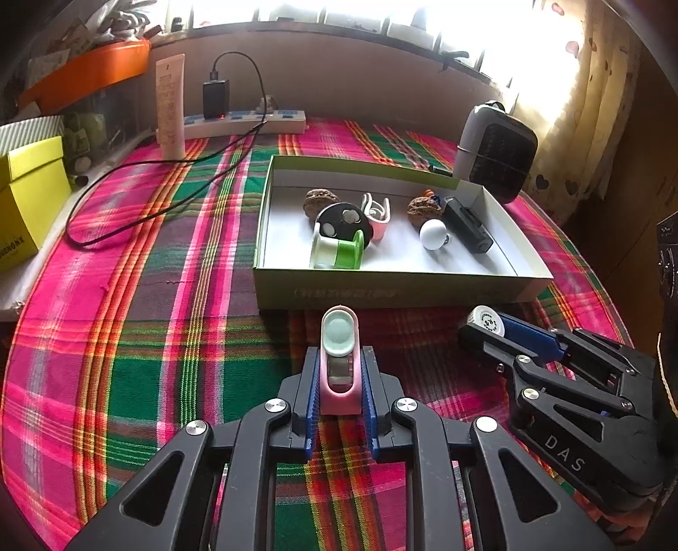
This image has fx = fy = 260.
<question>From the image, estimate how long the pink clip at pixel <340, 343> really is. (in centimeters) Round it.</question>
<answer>5 centimeters.</answer>
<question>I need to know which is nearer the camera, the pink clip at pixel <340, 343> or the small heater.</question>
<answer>The pink clip.</answer>
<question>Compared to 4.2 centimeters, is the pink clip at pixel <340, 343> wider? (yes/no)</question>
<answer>No.</answer>
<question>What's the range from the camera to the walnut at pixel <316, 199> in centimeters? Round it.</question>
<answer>19 centimeters.</answer>
